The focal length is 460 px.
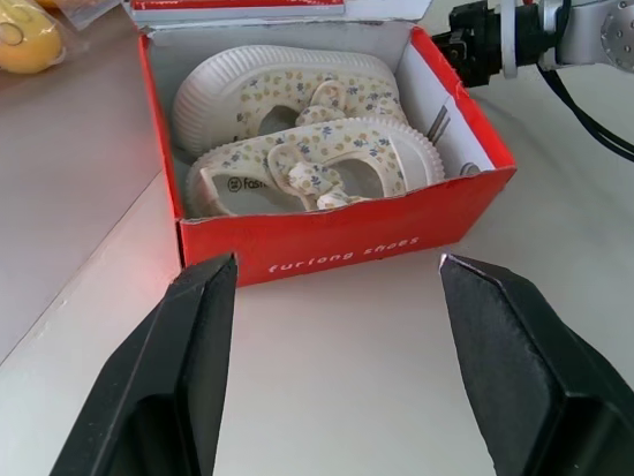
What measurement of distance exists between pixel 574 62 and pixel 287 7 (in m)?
0.20

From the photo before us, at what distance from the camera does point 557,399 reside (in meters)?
0.06

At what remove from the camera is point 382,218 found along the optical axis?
0.808 ft

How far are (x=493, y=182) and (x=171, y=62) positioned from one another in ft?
0.72

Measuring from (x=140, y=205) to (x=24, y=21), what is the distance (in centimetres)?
15.2

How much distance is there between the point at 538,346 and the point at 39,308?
25.2 cm

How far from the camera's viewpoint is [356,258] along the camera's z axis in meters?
0.28

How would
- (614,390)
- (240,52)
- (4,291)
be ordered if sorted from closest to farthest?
(614,390) < (4,291) < (240,52)

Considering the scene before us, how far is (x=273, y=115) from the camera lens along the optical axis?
310mm

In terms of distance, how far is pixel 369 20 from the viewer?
32.1cm

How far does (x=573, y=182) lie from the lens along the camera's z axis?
363 millimetres

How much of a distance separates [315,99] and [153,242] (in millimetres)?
140

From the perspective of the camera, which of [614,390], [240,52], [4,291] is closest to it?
[614,390]

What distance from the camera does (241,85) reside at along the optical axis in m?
0.29

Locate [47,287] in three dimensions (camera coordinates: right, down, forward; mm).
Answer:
(-149, 27, 246)

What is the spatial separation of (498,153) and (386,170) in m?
0.06

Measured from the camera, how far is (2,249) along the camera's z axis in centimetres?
25.3

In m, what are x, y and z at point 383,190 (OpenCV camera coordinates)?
(0.039, -0.028, 0.274)

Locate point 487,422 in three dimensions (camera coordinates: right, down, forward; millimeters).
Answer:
(30, 32, 79)

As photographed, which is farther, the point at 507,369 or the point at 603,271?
the point at 603,271

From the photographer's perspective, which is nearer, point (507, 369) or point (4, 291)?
point (507, 369)

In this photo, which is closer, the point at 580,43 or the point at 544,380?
the point at 544,380

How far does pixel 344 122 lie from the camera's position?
0.28 metres
